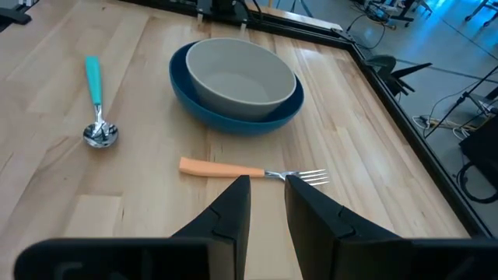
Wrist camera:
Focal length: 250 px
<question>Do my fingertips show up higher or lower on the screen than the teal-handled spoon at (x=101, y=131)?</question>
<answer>lower</answer>
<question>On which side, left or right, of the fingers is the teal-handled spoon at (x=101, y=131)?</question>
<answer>left</answer>
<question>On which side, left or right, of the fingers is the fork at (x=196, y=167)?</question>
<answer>left</answer>
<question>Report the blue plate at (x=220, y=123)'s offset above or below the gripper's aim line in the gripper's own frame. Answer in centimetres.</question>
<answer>3.8 cm down</answer>
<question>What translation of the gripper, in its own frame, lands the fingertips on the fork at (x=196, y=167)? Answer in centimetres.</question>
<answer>7.6 cm left, 8.5 cm down and 18.9 cm forward</answer>
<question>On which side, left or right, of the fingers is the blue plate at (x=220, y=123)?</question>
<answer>left</answer>
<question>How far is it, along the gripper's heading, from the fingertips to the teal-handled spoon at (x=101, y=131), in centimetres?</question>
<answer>approx. 19.8 cm</answer>
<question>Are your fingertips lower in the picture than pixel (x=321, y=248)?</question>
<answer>no</answer>
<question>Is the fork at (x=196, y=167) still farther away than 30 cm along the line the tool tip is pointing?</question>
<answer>no</answer>
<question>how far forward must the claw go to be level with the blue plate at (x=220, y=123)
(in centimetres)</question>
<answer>approx. 22.9 cm</answer>
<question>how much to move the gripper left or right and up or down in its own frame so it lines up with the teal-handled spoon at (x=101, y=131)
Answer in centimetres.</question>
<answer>19.2 cm left and 4.0 cm down</answer>
